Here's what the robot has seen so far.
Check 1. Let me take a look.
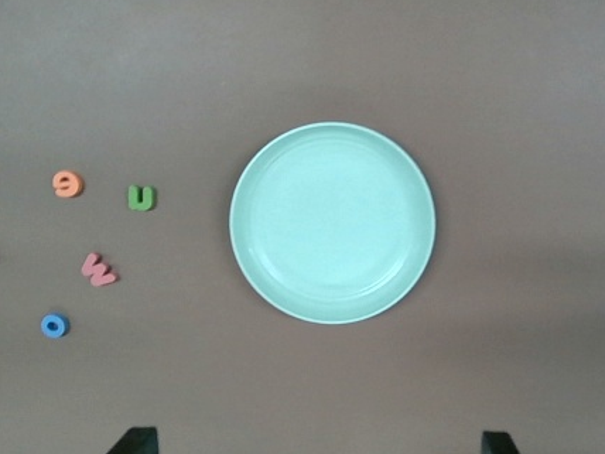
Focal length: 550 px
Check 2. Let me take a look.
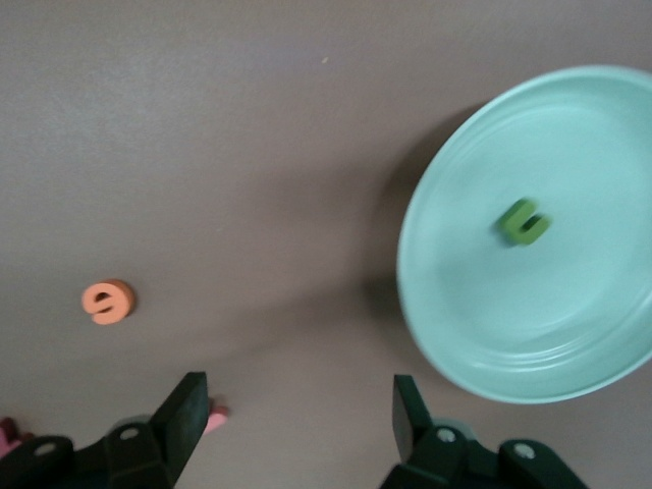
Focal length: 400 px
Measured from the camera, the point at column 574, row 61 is 22.3 centimetres away.
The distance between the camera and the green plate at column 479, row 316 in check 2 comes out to 25.3 centimetres.
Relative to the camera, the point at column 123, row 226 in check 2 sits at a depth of 22.6 centimetres.
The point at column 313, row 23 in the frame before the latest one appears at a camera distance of 52.3 centimetres.
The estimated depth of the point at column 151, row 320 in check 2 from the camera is 24.3 centimetres.
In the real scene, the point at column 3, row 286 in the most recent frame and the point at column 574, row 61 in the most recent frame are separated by 35.6 centimetres, point to point.
